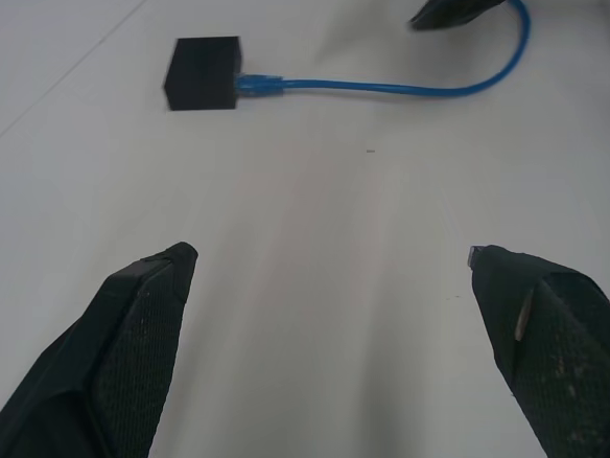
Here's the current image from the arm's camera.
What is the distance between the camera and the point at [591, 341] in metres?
0.062 metres
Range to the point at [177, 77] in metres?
0.250 metres
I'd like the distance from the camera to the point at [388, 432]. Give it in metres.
0.157 metres
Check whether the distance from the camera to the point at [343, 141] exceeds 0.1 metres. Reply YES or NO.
YES
